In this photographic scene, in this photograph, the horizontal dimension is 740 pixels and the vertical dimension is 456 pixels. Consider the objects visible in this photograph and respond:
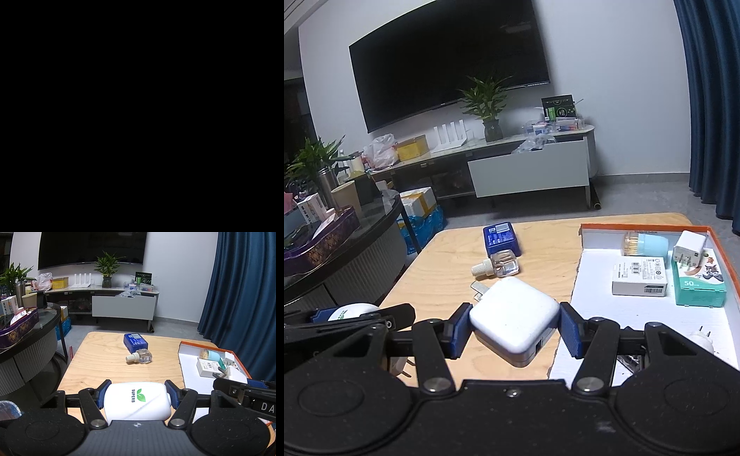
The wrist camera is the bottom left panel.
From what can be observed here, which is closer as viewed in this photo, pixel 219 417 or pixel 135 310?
pixel 219 417

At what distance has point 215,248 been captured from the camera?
1.205m

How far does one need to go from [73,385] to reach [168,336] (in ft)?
4.251

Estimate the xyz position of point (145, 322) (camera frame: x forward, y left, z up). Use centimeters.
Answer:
(169.7, -8.6, 27.9)

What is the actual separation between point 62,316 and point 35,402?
2.908 ft

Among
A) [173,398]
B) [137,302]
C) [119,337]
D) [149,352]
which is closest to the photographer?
[173,398]

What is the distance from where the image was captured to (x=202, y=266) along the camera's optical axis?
1.370 m

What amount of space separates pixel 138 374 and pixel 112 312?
99.0cm

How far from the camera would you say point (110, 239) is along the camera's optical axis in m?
1.166

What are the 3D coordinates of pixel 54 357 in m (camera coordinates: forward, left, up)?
(0.883, 0.637, -0.094)

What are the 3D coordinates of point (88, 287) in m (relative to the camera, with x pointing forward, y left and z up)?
(1.313, 0.528, 0.620)

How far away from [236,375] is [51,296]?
1.589 metres

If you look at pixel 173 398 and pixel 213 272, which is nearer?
pixel 173 398

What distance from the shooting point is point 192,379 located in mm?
349

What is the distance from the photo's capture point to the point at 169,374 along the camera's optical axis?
1.185 ft

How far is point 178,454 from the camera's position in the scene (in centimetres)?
3.6

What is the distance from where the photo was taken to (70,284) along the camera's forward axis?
141.3 centimetres

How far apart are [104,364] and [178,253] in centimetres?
160.6

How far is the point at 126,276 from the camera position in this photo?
148.4 cm

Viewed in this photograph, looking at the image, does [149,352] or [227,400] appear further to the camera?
[149,352]

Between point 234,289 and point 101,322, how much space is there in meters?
1.529

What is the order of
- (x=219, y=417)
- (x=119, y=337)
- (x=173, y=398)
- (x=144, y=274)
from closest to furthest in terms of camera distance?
(x=219, y=417) < (x=173, y=398) < (x=119, y=337) < (x=144, y=274)

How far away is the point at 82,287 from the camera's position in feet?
4.311
